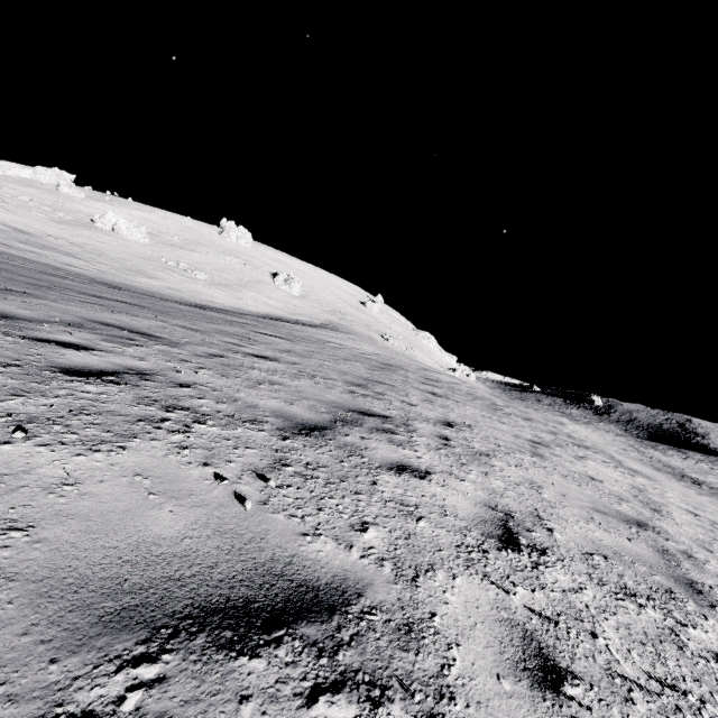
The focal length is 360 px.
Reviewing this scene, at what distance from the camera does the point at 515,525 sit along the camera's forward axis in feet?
11.0

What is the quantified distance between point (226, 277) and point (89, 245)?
16.8m

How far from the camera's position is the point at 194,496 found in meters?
2.09

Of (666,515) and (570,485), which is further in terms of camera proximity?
(666,515)

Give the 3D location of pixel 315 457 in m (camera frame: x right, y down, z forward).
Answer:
(-0.39, 0.89, 3.24)

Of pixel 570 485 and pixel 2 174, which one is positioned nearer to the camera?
pixel 570 485

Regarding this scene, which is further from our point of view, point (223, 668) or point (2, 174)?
point (2, 174)

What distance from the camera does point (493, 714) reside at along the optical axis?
140cm

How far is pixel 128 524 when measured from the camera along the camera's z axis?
67.4 inches

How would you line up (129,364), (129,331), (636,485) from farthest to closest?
(636,485)
(129,331)
(129,364)

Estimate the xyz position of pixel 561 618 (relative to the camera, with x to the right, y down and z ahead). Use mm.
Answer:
(1237, 1587, 2193)

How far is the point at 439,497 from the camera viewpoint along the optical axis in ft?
10.9

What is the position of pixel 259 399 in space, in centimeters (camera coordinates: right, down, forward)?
(-123, 51, 445)

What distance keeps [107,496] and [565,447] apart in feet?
40.0

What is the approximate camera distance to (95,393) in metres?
3.06

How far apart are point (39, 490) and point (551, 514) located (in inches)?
180

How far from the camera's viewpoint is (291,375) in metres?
6.66

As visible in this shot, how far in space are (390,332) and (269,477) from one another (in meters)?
71.8

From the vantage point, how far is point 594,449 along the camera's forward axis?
1495 centimetres

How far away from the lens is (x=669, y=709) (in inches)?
70.5

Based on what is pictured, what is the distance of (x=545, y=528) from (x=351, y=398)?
3.53 m

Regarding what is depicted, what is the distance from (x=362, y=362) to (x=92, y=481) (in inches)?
452

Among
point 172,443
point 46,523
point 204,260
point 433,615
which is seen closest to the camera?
point 46,523
